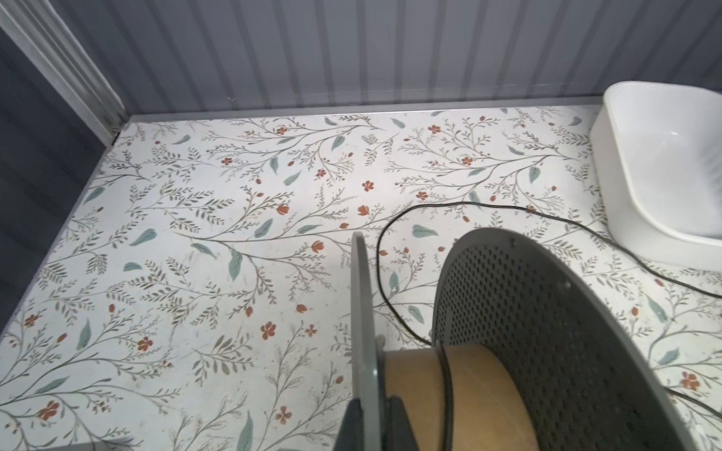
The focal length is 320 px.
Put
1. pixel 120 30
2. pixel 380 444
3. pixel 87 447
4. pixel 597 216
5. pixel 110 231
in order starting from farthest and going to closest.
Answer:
pixel 120 30, pixel 110 231, pixel 597 216, pixel 87 447, pixel 380 444

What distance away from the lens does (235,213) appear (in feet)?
1.395

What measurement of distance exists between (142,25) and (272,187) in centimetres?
28.6

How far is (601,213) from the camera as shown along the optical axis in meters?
0.392

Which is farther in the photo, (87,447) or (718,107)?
(718,107)

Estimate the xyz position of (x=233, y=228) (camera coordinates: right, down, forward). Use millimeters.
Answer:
(-160, 5, 412)

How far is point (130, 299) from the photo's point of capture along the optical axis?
0.367 metres

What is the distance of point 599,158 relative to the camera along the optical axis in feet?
1.348

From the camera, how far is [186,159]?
48.5cm

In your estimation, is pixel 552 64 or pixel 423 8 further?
pixel 552 64

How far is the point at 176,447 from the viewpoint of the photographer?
28.6 centimetres

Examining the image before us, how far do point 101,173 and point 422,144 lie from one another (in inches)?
18.43

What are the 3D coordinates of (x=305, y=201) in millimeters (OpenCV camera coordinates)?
(-73, -29, 430)

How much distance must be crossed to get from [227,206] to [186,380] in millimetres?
203

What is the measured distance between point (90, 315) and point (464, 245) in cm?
40.6

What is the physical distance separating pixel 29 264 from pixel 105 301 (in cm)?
16.7

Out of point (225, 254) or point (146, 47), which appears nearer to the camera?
point (225, 254)

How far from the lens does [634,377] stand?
7.0 cm

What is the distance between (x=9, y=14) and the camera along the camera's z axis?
42.6 cm

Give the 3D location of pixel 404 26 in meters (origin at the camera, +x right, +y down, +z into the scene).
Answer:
(0.064, -0.268, 0.467)

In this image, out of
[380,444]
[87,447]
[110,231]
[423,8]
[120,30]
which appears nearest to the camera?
[380,444]

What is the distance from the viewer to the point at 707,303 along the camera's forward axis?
1.060 ft

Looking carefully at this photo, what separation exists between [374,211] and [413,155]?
4.37 inches
